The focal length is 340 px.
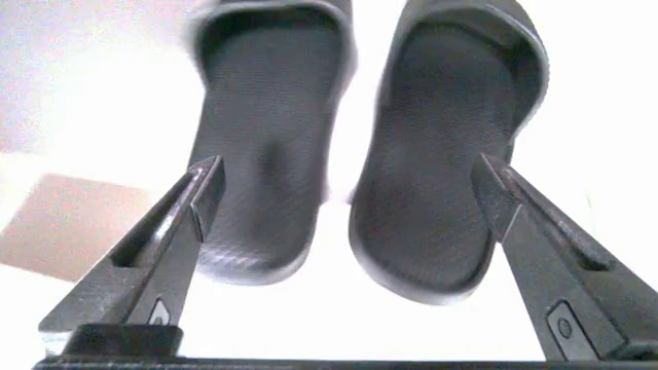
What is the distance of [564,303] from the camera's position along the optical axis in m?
0.079

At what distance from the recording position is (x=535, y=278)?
0.090 meters

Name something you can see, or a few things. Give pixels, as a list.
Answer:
- slippers (427, 159)

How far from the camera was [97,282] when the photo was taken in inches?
2.74

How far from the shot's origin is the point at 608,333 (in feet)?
0.217

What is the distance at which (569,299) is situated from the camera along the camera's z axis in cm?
7.7
